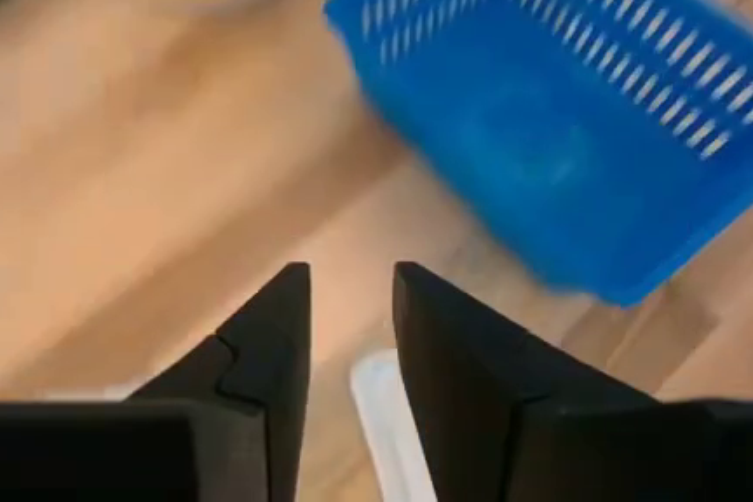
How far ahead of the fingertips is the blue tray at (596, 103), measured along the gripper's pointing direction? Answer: 6.0 inches
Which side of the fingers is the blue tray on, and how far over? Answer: right 4.7 inches
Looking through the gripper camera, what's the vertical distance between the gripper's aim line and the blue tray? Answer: up 0.3 inches
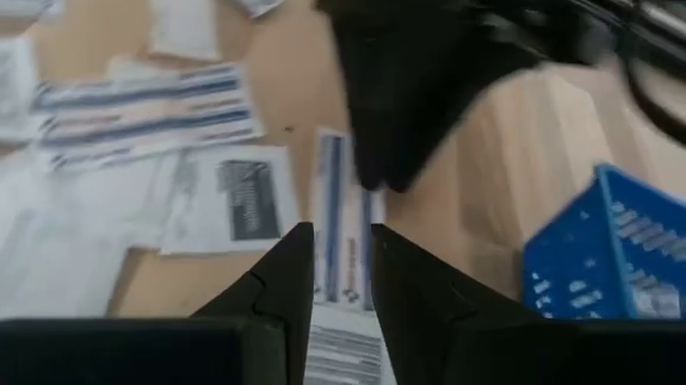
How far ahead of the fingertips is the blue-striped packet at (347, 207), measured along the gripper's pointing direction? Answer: 2.6 inches
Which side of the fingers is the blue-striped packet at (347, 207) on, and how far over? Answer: right 0.4 inches
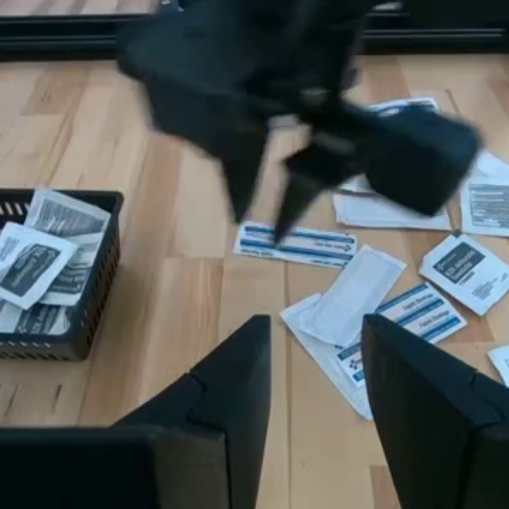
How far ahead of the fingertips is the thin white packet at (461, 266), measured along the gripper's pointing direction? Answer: 8.2 inches
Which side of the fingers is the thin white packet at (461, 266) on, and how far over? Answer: right 4.7 inches
